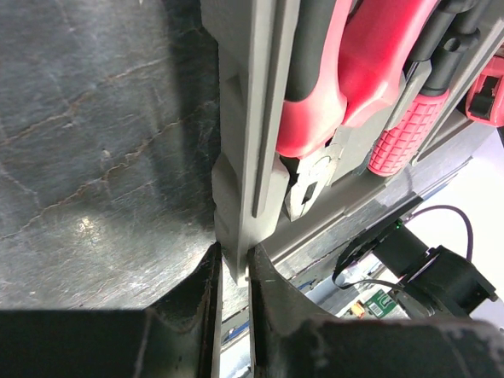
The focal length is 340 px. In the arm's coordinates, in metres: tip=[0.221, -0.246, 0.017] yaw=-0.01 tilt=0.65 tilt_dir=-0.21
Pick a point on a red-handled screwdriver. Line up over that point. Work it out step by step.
Red-handled screwdriver: pixel (405, 137)
Where the gripper would land: (217, 228)
Offset right in the picture: about 0.090 m
Offset up in the picture: about 0.025 m
Picture right, in the arm's axes = (cos(yaw), sin(yaw)) = (cos(-0.01), sin(-0.01)) = (1.000, -0.010)
Picture up, in the arm's axes = (-sin(yaw), cos(yaw)) = (0.010, 1.000)
Move = offset right * picture right + offset up * picture up = 0.090 * (1.000, -0.010) + 0.025 * (0.010, 1.000) = (0.090, 0.024) m
New position = tip + move = (0.221, -0.246) + (0.090, 0.024) = (0.311, -0.222) m
Length of the move = sqrt(0.090^2 + 0.024^2) = 0.093 m
Lined up before moving (within 0.02 m)? 0.093 >= 0.02, so no
